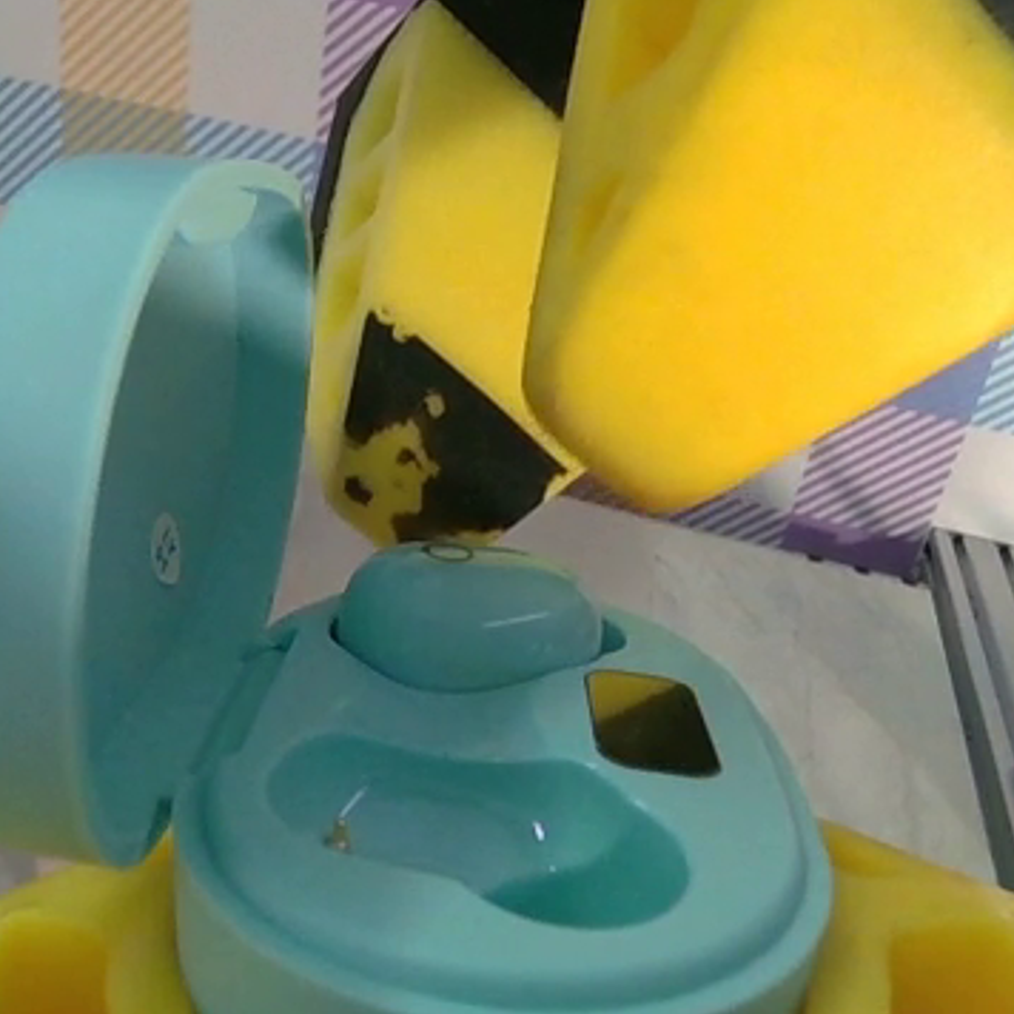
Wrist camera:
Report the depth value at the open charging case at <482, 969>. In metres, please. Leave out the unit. 0.05
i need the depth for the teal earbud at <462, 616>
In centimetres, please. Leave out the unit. 8
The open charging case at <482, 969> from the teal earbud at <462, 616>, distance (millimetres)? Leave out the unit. 34
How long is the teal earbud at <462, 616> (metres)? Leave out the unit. 0.02
